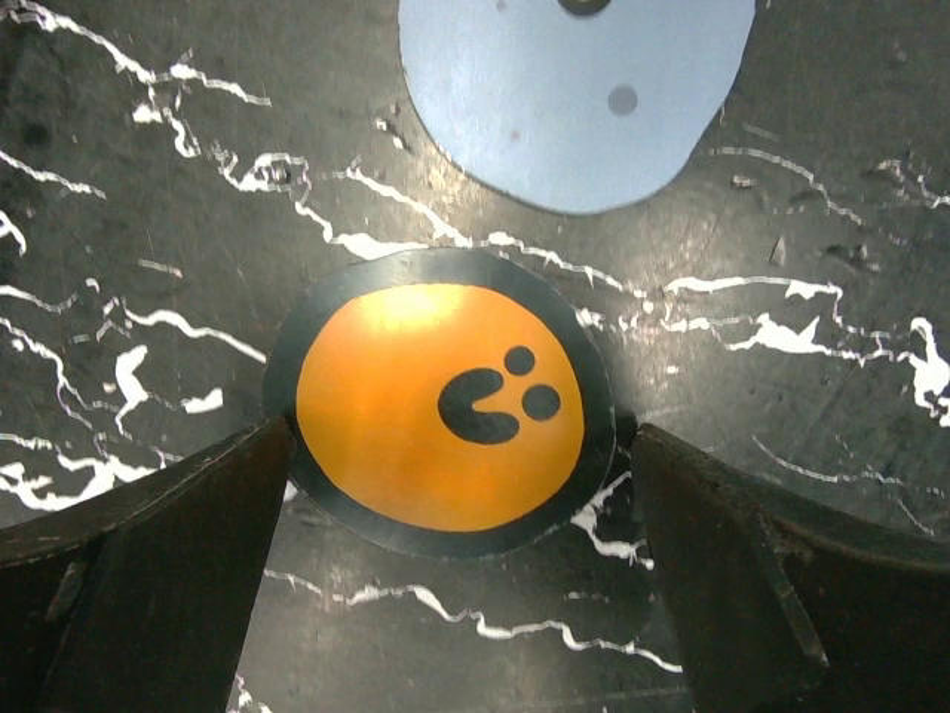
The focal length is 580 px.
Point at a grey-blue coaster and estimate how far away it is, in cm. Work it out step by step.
Location: (575, 112)
Endpoints: (416, 106), (719, 106)
Apparent size = 719 − 416 = 303 px
Real size ≈ 7.3 cm
Distance from the camera = focal length × real size / apparent size = 580 × 7.3 / 303 = 14.0 cm
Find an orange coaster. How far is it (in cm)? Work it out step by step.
Location: (437, 379)
Endpoints: (295, 461), (593, 342)
Apparent size = √((593 − 295)² + (461 − 342)²) = 321 px
Real size ≈ 8.4 cm
Distance from the camera = focal length × real size / apparent size = 580 × 8.4 / 321 = 15.2 cm
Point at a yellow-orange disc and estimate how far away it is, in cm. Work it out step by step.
Location: (383, 357)
Endpoints: (296, 407), (582, 407)
Apparent size = 582 − 296 = 286 px
Real size ≈ 7.4 cm
Distance from the camera = focal length × real size / apparent size = 580 × 7.4 / 286 = 15.0 cm
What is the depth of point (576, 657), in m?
0.162
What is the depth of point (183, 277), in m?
0.148
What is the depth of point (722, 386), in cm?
14.9
